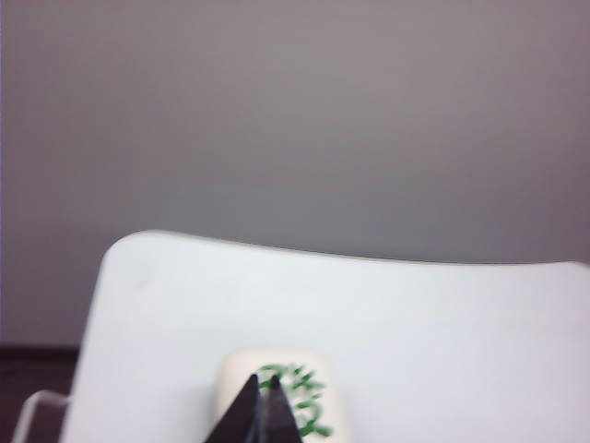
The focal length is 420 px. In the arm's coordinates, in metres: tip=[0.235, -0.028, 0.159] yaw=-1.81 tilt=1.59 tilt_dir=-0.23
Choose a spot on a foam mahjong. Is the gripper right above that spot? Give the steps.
Foam mahjong: pixel (313, 392)
Where the gripper would land: below the picture
Gap right in the picture ≈ 0.045 m
Gap up in the picture ≈ 0.129 m
Picture right, in the arm's axes = (cos(yaw), sin(yaw)) = (cos(-1.81), sin(-1.81)) = (-0.237, -0.972)
Picture up, in the arm's axes = (-sin(yaw), cos(yaw)) = (0.972, -0.237)
Move = gap right · picture right + gap up · picture up = 0.045 · (-0.237, -0.972) + 0.129 · (0.972, -0.237) = (0.115, -0.074) m
New position = tip + move = (0.235, -0.028) + (0.115, -0.074) = (0.350, -0.102) m
Length of the move = √(0.115² + (-0.074)²) = 0.137 m
Lined up (within 0.02 m)? 0.137 ≥ 0.02, so no
